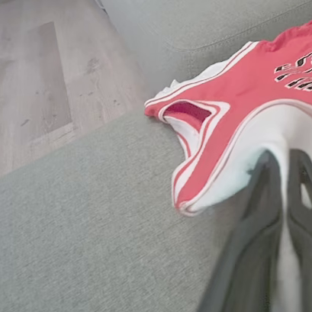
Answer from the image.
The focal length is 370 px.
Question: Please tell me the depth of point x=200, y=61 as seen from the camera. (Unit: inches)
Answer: 24.3 in

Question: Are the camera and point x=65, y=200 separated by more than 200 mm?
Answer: Yes

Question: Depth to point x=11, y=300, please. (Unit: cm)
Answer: 31.1 cm

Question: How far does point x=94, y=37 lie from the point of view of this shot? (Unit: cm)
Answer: 184.6 cm

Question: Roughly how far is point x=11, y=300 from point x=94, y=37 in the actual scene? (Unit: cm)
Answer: 167.5 cm

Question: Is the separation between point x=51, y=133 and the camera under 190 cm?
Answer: Yes

